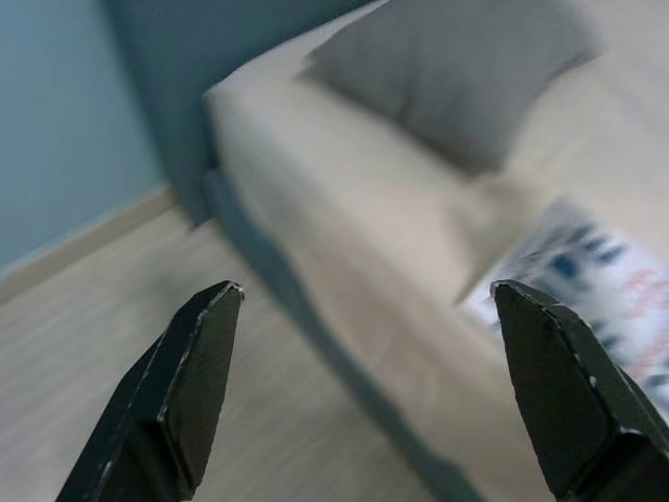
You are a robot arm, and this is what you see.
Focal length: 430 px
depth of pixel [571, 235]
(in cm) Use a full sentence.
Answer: In this image, the depth of pixel [571, 235] is roughly 40.5 centimeters.
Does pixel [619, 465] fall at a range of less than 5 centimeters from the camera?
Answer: No
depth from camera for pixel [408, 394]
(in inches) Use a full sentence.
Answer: Measured from the camera, pixel [408, 394] is 20.2 inches away.
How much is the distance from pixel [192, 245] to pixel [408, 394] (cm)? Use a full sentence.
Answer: The distance separating pixel [192, 245] and pixel [408, 394] is roughly 56.1 centimeters.
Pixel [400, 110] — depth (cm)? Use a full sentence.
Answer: The depth of pixel [400, 110] is 50.0 centimeters.
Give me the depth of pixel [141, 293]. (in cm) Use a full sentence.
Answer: Relative to the camera, pixel [141, 293] sits at a depth of 82.0 centimeters.
